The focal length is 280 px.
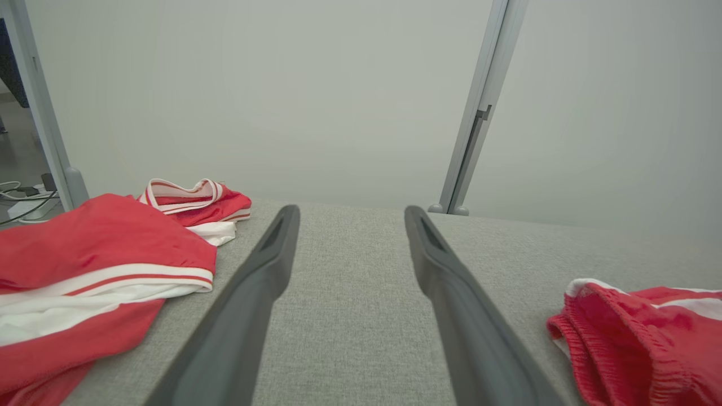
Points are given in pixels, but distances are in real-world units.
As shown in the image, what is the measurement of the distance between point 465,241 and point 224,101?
0.579m

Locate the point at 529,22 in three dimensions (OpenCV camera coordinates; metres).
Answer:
(0.346, -0.354, 0.548)

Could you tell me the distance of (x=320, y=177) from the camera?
695 mm

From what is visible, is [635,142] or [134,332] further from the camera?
[635,142]

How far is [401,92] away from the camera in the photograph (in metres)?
0.608

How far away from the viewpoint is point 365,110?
625 millimetres

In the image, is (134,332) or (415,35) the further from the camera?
(415,35)

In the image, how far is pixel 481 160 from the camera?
2.226 ft

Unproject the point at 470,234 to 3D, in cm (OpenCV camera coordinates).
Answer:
(15.0, 5.4, 37.3)

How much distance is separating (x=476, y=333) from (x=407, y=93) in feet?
2.003

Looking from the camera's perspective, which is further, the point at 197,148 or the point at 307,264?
the point at 197,148

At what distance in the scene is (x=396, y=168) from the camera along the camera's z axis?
685 millimetres

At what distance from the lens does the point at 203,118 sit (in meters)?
0.631

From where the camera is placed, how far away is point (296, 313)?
223mm

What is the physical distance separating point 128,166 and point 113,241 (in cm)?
61.3

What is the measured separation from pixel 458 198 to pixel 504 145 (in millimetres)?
168

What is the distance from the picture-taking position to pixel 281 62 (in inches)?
22.88
